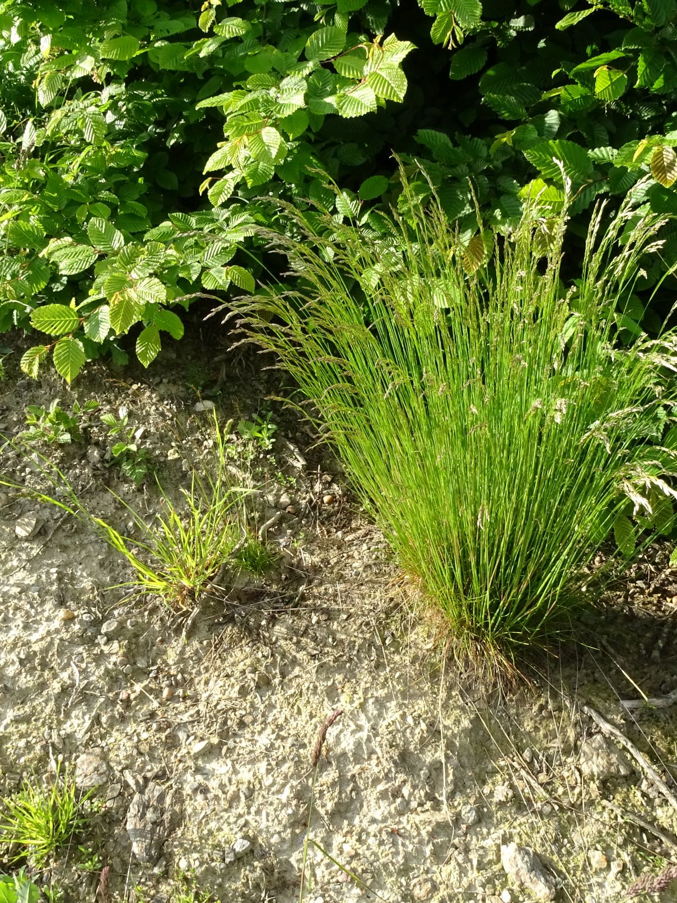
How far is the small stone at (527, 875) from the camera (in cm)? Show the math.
Endpoints: (505, 844), (549, 900)
Real span ≈ 15.8 cm
Apparent span = √((549 − 505)² + (900 − 844)²) = 71 px
Focal length ≈ 920 px
Depth = focal length × real span / apparent span = 920 × 15.8 / 71 = 204.7 cm
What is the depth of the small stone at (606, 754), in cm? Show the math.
Endpoints: (580, 766), (631, 766)
Real span ≈ 12.3 cm
Apparent span = 631 − 580 = 51 px
Depth = focal length × real span / apparent span = 920 × 12.3 / 51 = 221.9 cm
